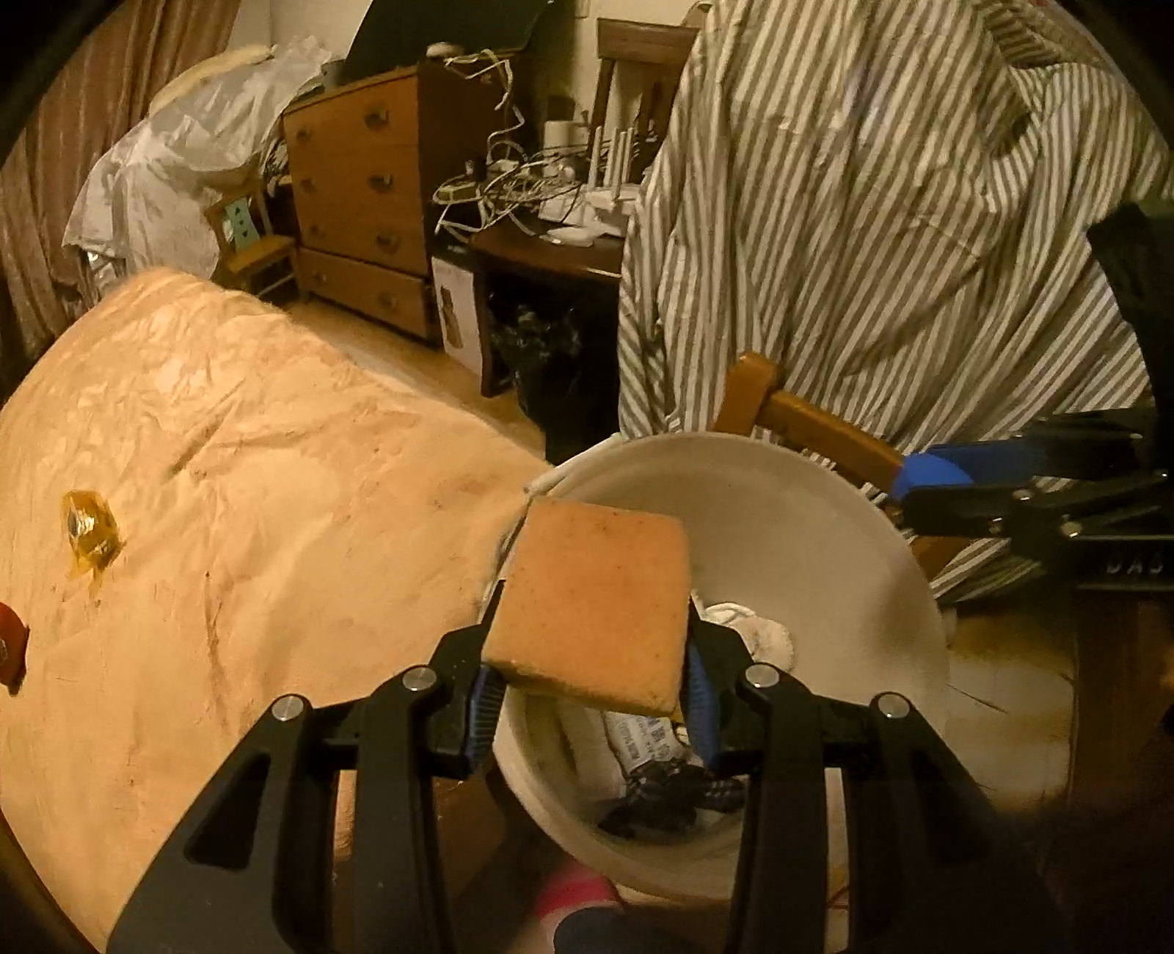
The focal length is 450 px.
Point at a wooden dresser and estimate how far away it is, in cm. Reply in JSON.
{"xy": [373, 147], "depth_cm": 82.7}
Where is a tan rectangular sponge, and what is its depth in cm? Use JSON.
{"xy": [593, 614], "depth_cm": 9.0}
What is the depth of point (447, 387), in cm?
115.8
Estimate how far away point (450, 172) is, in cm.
86.2
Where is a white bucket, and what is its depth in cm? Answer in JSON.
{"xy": [784, 538], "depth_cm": 30.5}
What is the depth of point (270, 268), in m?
1.300
